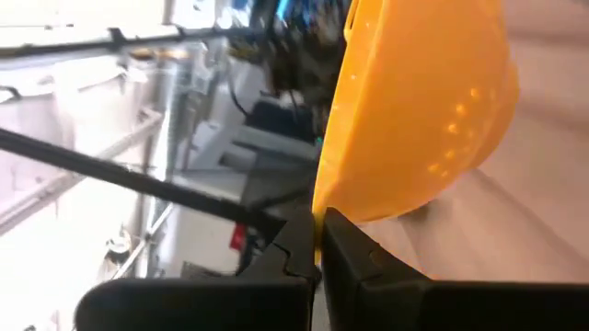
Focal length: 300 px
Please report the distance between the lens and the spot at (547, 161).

About 10.1 in from the camera.

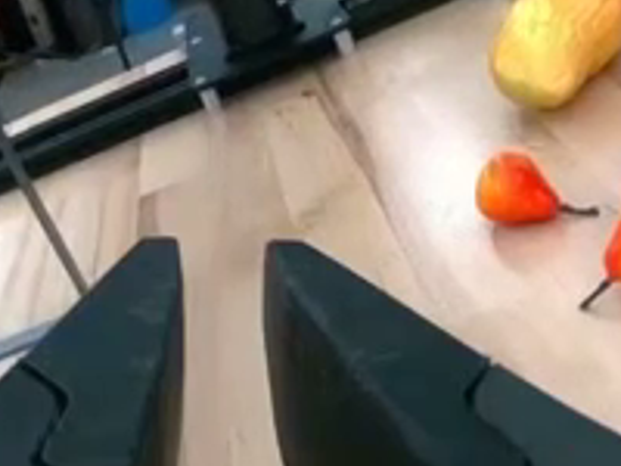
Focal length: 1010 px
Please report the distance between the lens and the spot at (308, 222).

About 21.5 in from the camera.

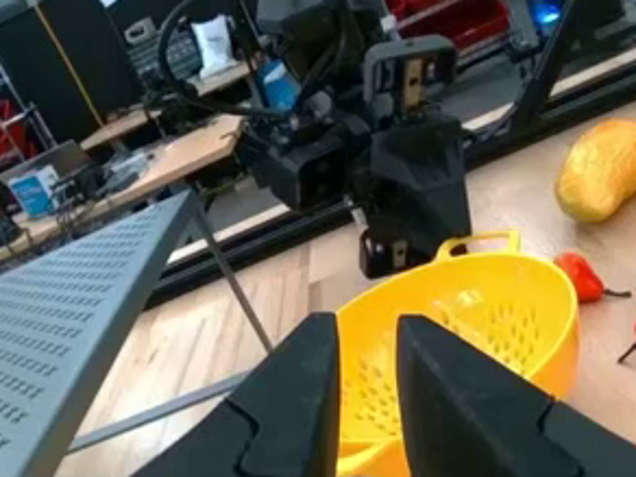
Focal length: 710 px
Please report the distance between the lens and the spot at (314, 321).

About 4.0 in from the camera.

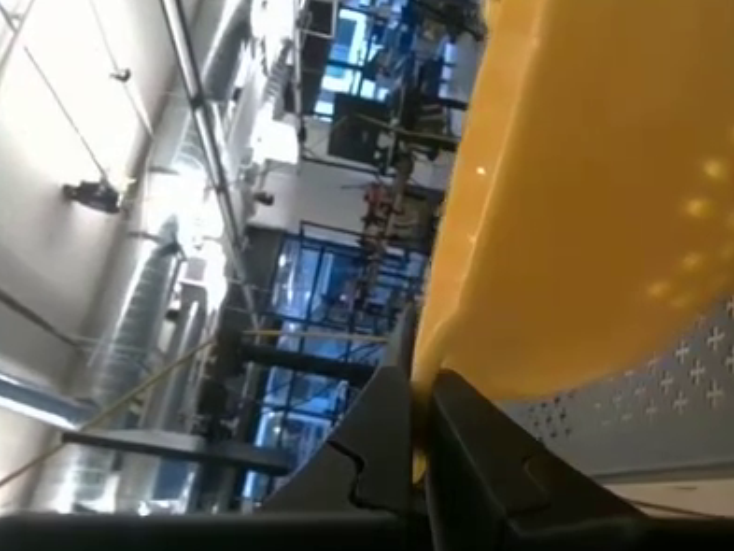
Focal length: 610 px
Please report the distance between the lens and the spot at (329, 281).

About 195.6 in from the camera.

